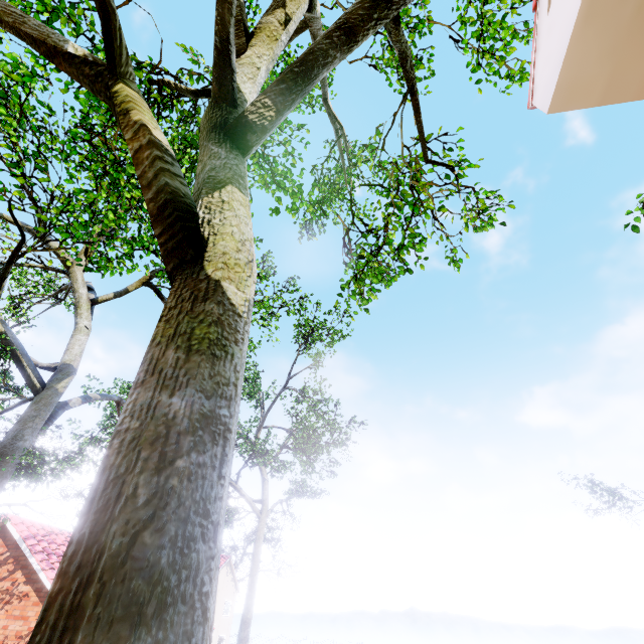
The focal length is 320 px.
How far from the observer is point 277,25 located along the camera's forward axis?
15.5 feet

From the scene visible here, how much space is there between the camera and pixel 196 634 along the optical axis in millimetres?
1029

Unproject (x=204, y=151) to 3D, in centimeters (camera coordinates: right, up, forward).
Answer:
(-110, 161, 303)

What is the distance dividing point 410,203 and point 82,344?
12.7 m

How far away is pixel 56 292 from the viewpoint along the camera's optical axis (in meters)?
19.1

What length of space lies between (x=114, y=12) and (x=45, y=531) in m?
19.6

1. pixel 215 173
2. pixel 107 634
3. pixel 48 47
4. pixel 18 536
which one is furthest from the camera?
pixel 18 536

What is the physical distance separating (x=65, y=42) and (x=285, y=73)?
6.51 ft

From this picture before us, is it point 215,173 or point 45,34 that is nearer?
point 215,173

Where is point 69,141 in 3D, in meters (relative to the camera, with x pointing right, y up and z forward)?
(-5.89, 4.22, 7.52)

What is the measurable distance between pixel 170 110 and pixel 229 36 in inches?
214

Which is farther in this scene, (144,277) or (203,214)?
(144,277)

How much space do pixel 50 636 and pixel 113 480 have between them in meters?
0.40

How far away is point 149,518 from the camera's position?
42.9 inches

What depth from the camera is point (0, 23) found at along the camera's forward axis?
3.05m

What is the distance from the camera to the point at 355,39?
339 centimetres

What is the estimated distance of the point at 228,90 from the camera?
3.45m

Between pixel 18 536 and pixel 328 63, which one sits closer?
pixel 328 63

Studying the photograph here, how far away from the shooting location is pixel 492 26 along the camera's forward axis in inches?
268

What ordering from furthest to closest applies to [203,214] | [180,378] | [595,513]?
[595,513], [203,214], [180,378]

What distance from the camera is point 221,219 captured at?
229 cm

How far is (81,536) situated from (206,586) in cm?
45

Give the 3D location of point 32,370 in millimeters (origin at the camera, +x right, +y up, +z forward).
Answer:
(-9714, -1639, 10812)
